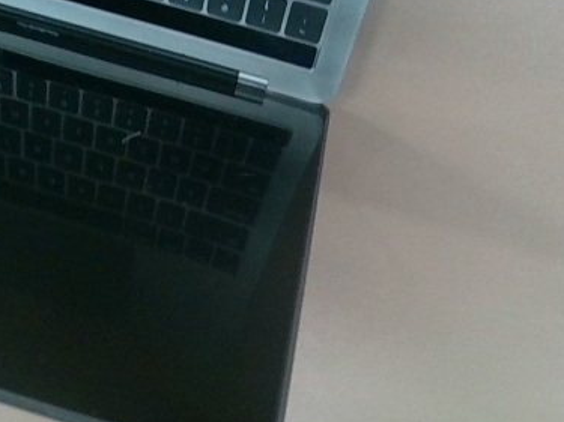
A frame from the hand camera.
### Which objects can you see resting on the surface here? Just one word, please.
Laptop

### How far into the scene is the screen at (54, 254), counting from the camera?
165 mm.

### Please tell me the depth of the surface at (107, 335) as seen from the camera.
146 mm.

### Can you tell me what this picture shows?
An open laptop is seen at an angle, its dark, glossy screen reflecting the keyboard, on a plain pale surface.

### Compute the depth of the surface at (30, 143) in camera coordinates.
206 mm.

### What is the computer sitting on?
It is sitting on a plain, pale pinkish-beige surface.

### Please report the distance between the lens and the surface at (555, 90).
282 mm.

